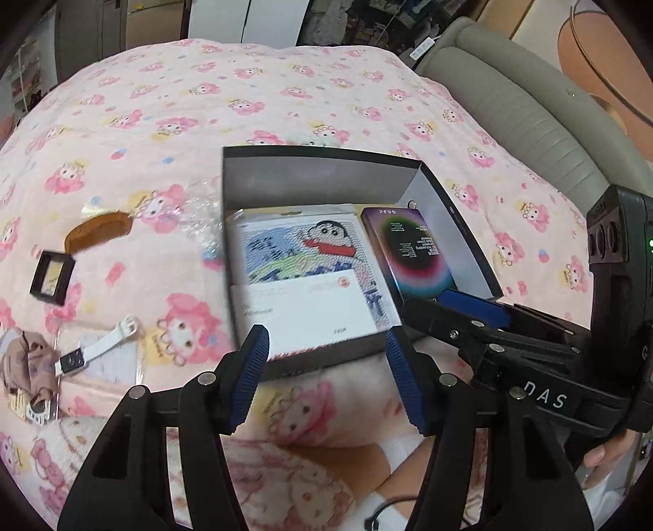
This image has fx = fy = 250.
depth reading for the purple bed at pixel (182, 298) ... purple bed not found
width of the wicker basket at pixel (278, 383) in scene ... not in the image
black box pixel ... (327, 157)
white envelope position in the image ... (302, 315)
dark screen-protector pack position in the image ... (412, 253)
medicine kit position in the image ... not found
